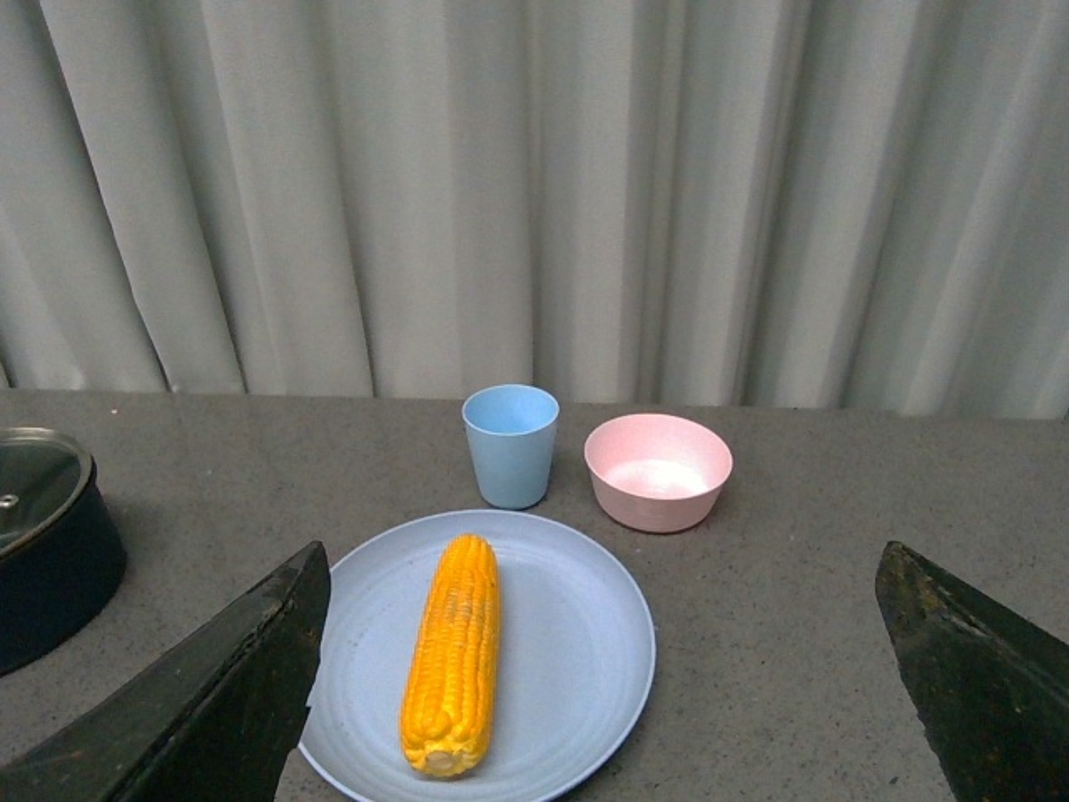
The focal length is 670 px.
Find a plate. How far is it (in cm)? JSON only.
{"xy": [577, 625], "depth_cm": 44.1}
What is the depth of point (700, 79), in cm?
57.4
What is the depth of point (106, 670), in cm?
42.3
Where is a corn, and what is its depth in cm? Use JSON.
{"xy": [446, 709], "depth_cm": 33.8}
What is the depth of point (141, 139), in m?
0.575
